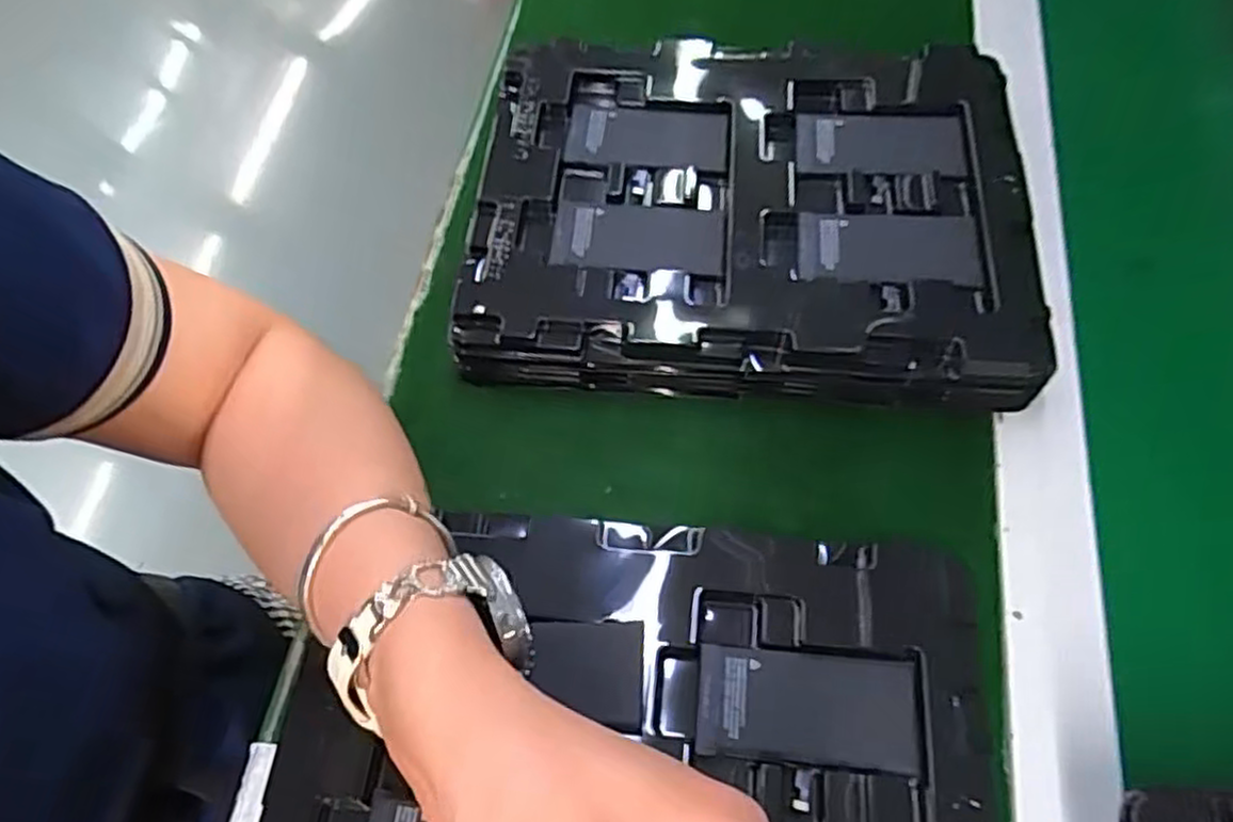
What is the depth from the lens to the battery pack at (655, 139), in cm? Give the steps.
Opposite edges: (566, 134), (727, 142)
Physical size parallel to the image plane ≈ 8.8 cm
Apparent size = √((727 − 566)² + (142 − 134)²) = 161 px
Focal length ≈ 780 px
Depth = focal length × physical size / apparent size = 780 × 8.8 / 161 = 42.6 cm
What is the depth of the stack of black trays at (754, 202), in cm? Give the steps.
Opposite edges: (470, 224), (1035, 239)
Physical size parallel to the image plane ≈ 29.8 cm
Apparent size = √((1035 − 470)² + (239 − 224)²) = 565 px
Depth = focal length × physical size / apparent size = 780 × 29.8 / 565 = 41.1 cm
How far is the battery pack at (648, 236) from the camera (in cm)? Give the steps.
Opposite edges: (552, 232), (725, 245)
Physical size parallel to the image plane ≈ 8.7 cm
Apparent size = √((725 − 552)² + (245 − 232)²) = 173 px
Depth = focal length × physical size / apparent size = 780 × 8.7 / 173 = 39.2 cm
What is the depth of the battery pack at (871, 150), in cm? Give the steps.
Opposite edges: (795, 143), (966, 147)
Physical size parallel to the image plane ≈ 9.1 cm
Apparent size = √((966 − 795)² + (147 − 143)²) = 171 px
Depth = focal length × physical size / apparent size = 780 × 9.1 / 171 = 41.5 cm
